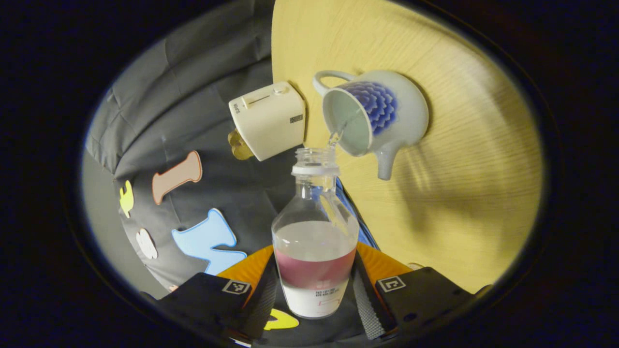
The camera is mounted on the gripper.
<question>Distance of pixel (327, 238) from the lens? No need to be exact. Tell me briefly.</question>
<answer>Roughly 9 cm from the viewpoint.</answer>
<question>How far away from the viewer does pixel (381, 190) sit? No need to be exact. Tell me briefly.</question>
<answer>26 cm.</answer>
<question>Depth to pixel (278, 152), please. No need to be exact. Tell me briefly.</question>
<answer>About 46 cm.</answer>
